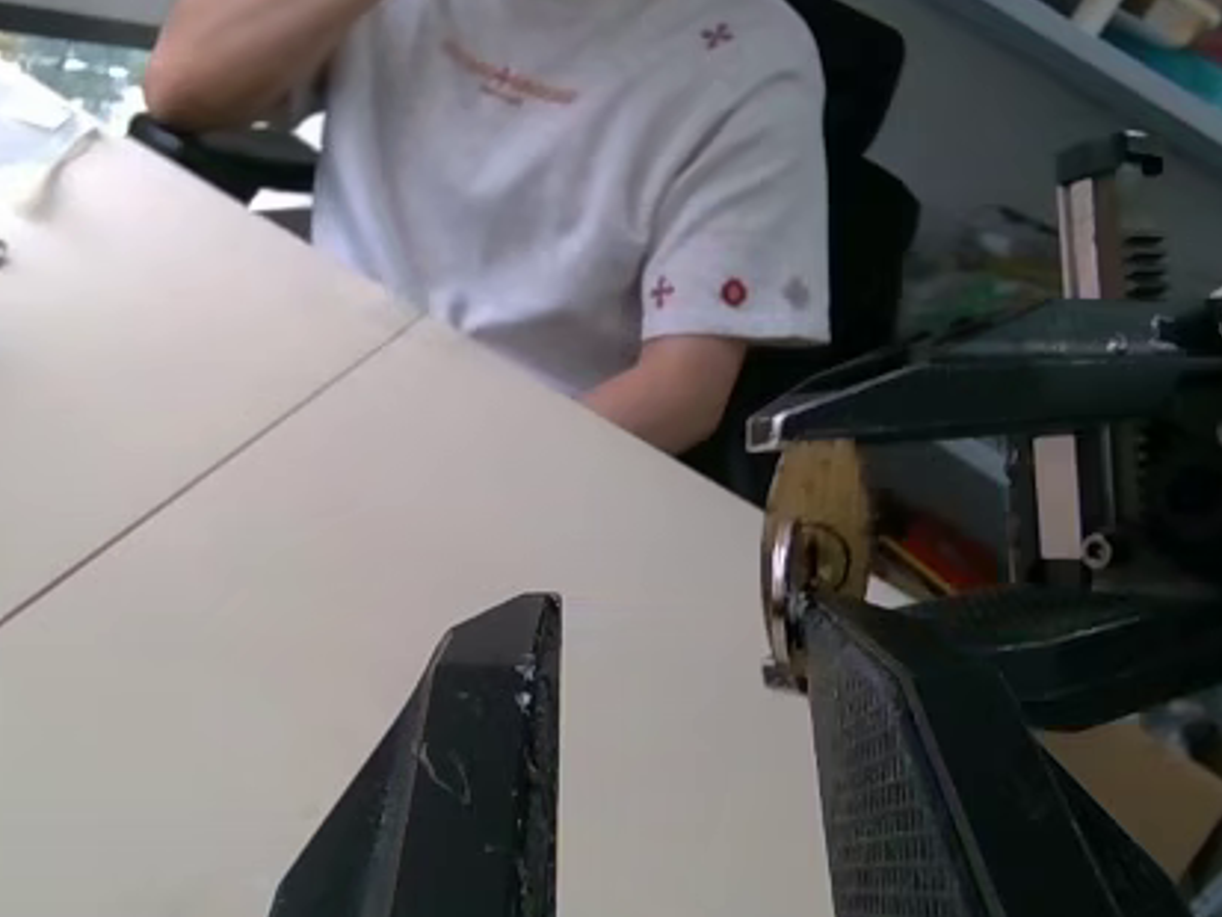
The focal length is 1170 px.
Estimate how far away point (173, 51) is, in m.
0.860
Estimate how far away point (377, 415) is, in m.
0.562
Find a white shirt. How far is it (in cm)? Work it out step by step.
Position in the image: (581, 173)
Edges: (318, 188), (821, 133)
Size in pixels = √((821 − 318)² + (188 − 133)²) = 506 px
Physical size ≈ 38.7 cm
Distance = focal length × physical size / size in pixels = 1170 × 38.7 / 506 = 89.5 cm
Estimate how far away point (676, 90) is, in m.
0.840
